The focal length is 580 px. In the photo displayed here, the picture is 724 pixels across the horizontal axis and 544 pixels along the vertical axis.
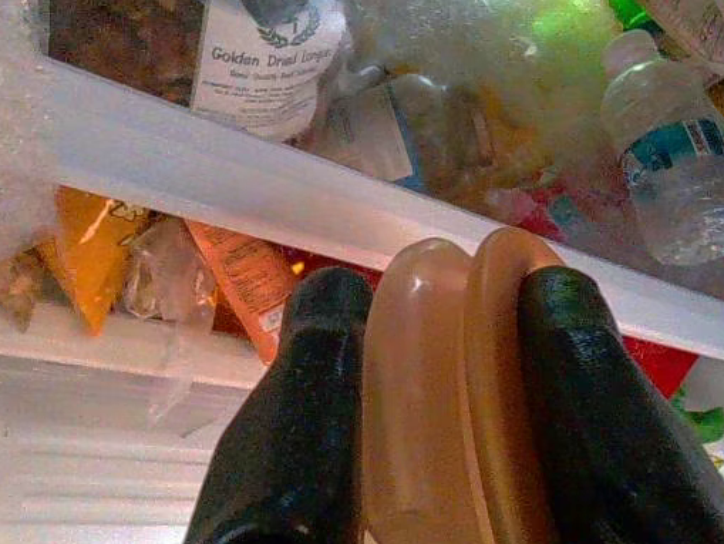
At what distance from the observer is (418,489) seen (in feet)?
0.225

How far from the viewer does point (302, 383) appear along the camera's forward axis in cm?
6.7

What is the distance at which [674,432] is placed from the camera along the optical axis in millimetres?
58

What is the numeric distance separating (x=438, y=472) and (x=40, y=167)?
119mm

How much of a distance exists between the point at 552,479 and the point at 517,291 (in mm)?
31

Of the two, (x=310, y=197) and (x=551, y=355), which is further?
(x=310, y=197)

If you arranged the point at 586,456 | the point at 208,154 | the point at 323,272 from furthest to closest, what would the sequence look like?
the point at 208,154, the point at 323,272, the point at 586,456

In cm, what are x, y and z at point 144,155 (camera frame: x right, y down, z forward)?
(-5.7, -3.0, 15.5)

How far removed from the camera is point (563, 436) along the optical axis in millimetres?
62

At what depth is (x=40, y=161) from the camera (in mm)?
140

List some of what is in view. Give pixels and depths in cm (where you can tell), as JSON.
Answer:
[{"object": "tan container", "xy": [437, 410], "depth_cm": 7.4}, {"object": "water bottle", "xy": [682, 168]}]

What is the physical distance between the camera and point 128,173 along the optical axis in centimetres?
15.3

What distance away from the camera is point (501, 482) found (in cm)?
6.5

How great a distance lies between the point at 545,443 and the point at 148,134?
131 millimetres

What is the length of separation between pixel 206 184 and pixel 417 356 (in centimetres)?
10.6

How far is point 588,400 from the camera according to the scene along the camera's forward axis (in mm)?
61

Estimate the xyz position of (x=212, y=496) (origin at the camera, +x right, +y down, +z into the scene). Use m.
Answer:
(-0.016, 0.024, 0.062)

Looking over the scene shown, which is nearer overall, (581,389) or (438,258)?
(581,389)
